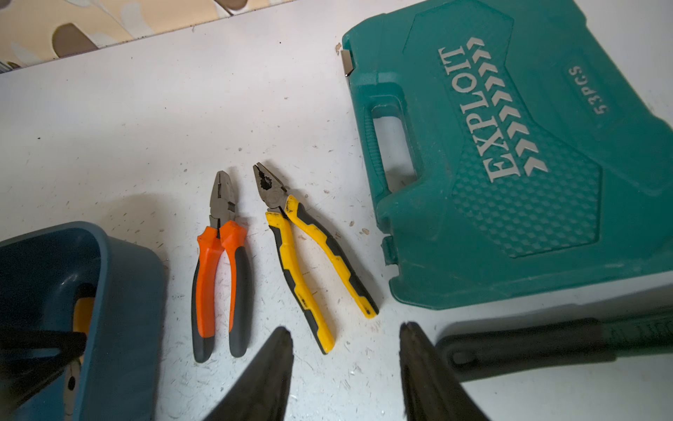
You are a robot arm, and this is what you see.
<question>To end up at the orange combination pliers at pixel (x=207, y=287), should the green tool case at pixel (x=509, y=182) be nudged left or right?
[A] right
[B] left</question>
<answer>[B] left</answer>
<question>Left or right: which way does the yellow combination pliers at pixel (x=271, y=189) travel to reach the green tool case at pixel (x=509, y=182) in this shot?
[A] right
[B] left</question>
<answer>[A] right</answer>
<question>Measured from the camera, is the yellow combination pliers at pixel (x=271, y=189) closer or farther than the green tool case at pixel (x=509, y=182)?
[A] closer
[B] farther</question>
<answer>[B] farther</answer>
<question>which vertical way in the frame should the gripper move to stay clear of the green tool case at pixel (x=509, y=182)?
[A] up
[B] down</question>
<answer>[B] down</answer>
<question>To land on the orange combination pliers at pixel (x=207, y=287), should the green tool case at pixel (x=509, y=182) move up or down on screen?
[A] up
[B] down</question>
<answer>[B] down</answer>
